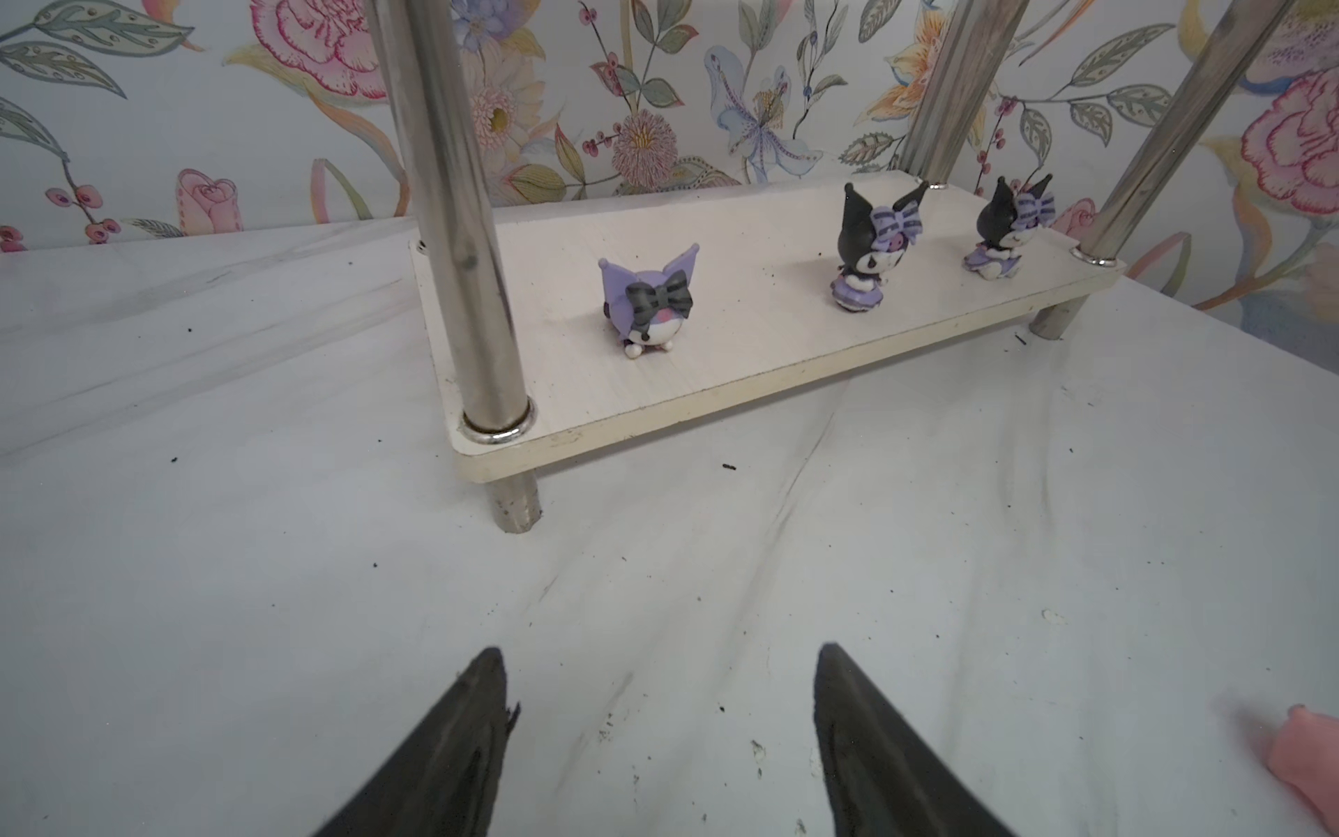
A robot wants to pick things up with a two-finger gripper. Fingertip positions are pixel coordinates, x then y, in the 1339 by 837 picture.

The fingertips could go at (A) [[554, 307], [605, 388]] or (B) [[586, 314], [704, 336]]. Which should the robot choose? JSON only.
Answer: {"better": "B", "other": "blocked"}

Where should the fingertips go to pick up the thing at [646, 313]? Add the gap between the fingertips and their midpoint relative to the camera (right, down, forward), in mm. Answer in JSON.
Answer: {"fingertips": [[564, 338], [718, 296]], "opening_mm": 85, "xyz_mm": [-7, -41, 226]}

